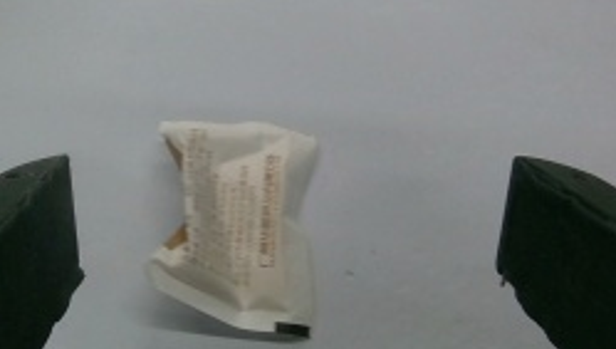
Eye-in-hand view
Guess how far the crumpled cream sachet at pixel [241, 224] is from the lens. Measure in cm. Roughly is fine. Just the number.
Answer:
15
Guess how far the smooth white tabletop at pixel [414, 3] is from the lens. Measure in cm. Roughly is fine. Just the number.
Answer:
22
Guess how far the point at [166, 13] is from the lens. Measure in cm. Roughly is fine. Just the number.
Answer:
21
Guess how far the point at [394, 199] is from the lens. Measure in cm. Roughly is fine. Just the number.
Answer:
17
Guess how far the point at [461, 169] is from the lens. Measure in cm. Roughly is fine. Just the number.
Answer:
18
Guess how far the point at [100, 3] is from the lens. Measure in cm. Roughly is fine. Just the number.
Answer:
21
